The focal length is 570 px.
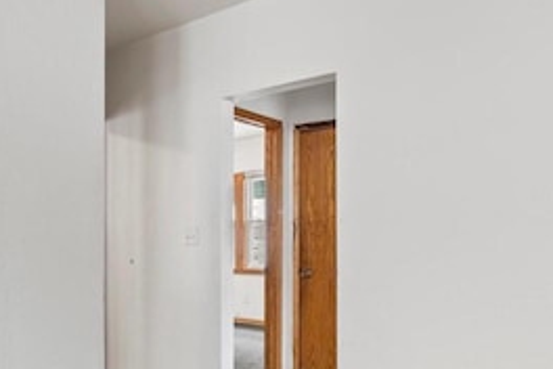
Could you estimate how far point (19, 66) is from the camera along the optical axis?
228 cm

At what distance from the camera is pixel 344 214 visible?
9.85ft

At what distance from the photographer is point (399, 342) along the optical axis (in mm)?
2776

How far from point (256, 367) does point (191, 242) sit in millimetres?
1904

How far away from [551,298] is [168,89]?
259cm

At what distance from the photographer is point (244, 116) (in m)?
4.19

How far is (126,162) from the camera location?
161 inches

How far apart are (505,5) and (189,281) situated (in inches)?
89.7

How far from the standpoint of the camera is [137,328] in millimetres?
3875

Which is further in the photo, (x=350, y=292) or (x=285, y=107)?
(x=285, y=107)

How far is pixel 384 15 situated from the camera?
9.86 feet

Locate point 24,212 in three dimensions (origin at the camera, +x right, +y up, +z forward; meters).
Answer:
(-1.06, -0.12, 2.24)

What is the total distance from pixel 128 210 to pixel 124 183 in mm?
208

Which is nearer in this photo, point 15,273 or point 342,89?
point 15,273

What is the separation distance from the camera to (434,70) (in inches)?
111

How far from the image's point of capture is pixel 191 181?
369 centimetres

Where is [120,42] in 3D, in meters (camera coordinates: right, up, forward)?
(-1.16, 1.01, 4.14)

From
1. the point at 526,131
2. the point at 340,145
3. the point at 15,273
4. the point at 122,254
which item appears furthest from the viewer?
the point at 122,254

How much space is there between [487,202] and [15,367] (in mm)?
2135

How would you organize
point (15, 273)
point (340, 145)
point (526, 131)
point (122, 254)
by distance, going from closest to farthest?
1. point (15, 273)
2. point (526, 131)
3. point (340, 145)
4. point (122, 254)

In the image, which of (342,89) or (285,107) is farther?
(285,107)

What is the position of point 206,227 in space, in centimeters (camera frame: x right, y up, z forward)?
(-47, -29, 362)

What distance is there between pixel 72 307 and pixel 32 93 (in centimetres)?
94
